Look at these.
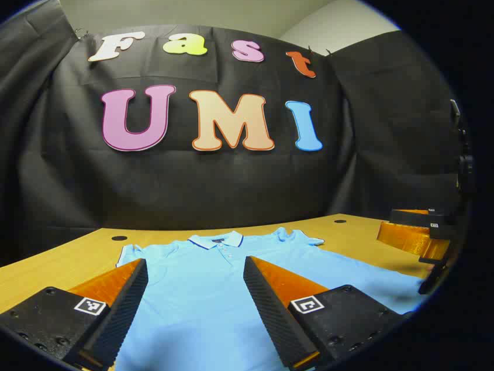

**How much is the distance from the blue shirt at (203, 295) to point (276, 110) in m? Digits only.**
0.792

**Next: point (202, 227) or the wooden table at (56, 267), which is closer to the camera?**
wooden table at (56, 267)

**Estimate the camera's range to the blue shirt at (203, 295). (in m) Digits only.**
0.223

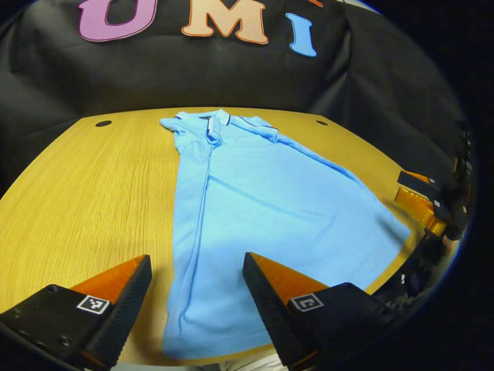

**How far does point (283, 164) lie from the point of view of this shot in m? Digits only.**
0.355

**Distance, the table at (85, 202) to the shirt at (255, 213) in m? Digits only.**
0.240

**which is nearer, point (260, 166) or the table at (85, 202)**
table at (85, 202)

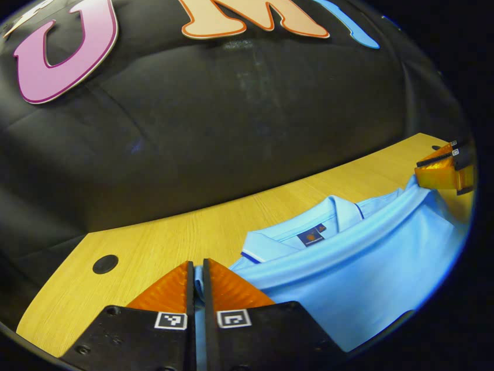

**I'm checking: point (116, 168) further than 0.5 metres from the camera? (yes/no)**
no

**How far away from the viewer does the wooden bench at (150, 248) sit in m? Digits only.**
0.238

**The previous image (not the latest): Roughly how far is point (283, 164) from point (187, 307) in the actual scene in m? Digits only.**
0.305

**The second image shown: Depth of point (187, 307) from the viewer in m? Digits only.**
0.128

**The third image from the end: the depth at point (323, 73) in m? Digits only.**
0.867

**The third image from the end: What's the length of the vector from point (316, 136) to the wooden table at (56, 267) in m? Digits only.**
1.048

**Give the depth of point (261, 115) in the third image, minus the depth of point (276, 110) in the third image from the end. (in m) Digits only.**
-0.475

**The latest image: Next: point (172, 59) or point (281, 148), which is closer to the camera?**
point (172, 59)

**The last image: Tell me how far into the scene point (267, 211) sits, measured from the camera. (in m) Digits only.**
0.284

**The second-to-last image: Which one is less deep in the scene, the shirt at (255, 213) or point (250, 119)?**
shirt at (255, 213)

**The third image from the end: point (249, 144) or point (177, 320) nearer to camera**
point (177, 320)

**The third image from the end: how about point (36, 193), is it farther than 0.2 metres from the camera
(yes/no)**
yes

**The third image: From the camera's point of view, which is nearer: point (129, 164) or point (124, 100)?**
point (124, 100)

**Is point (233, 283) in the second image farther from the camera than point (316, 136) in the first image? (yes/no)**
no

